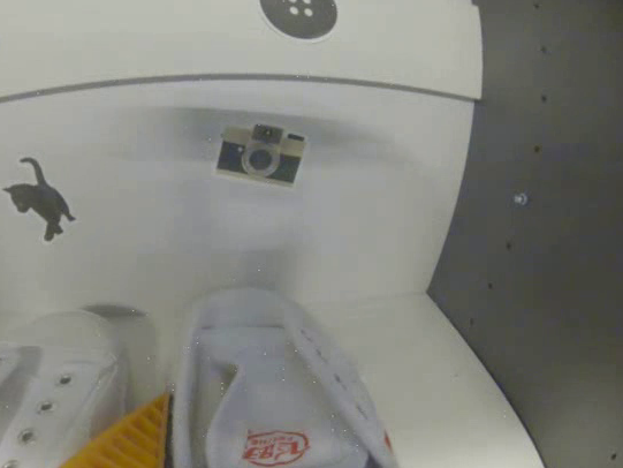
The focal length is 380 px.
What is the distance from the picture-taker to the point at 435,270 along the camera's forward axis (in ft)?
0.896

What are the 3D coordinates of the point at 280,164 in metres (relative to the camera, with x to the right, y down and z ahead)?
(-0.015, -0.042, 0.196)

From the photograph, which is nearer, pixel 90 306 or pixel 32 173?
pixel 32 173

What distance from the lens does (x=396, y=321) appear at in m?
0.252

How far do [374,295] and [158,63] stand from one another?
21.8 centimetres

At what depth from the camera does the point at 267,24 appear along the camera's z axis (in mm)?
158

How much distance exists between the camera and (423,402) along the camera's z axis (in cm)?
19.1

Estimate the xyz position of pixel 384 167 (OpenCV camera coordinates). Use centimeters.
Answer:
(4.4, -4.4, 21.6)

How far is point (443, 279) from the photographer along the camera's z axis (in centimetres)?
26.3

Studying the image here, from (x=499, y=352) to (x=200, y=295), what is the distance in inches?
7.66

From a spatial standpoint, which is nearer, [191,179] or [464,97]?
[191,179]

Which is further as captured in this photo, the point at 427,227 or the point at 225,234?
the point at 427,227

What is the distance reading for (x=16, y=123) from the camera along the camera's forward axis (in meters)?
0.137

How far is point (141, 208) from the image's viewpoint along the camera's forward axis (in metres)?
0.183

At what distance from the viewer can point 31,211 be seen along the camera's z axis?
161 millimetres

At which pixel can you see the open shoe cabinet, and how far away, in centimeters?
(174, 211), 19.0 centimeters

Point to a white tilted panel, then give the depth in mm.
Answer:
(174, 48), 150 mm

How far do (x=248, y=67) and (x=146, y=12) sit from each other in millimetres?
58

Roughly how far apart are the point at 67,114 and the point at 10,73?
0.134 ft
